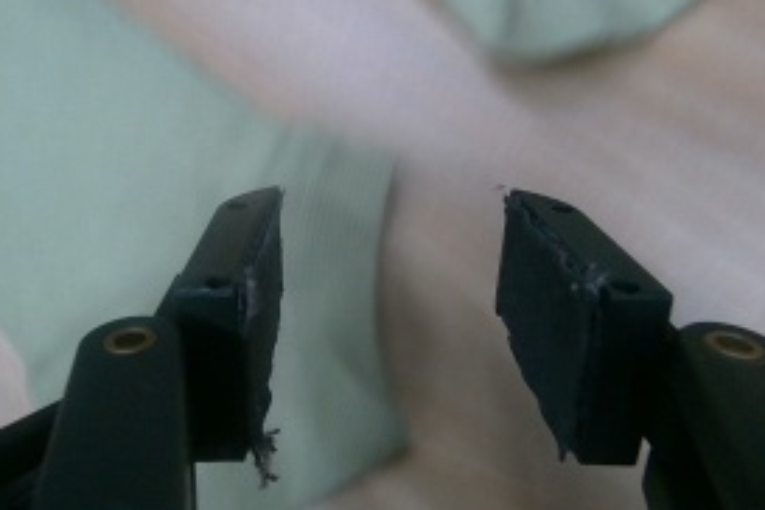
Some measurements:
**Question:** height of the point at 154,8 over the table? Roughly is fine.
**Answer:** 0 centimetres

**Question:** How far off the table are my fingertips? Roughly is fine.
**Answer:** 3 centimetres

